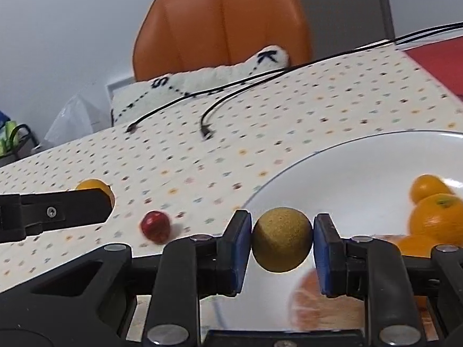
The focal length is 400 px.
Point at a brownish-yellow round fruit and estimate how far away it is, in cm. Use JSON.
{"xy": [281, 240], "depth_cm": 12.2}
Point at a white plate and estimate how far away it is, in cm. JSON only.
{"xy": [354, 168], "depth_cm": 28.4}
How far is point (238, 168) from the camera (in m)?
0.378
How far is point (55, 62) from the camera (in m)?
1.655
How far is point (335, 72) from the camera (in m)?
0.523
